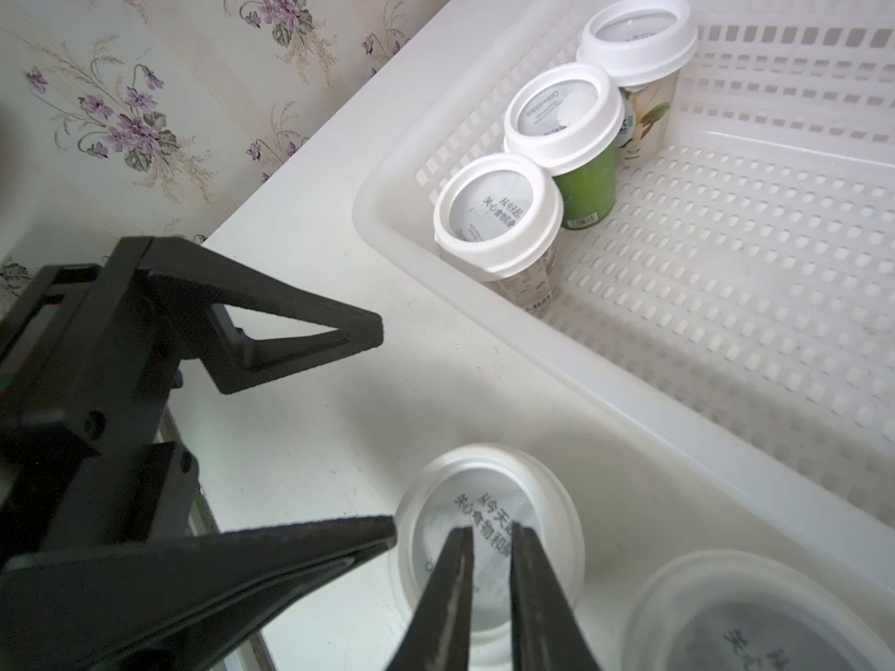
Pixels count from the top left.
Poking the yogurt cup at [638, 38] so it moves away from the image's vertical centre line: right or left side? Left.
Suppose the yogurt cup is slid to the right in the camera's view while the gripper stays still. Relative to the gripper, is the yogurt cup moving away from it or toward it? Away from it.
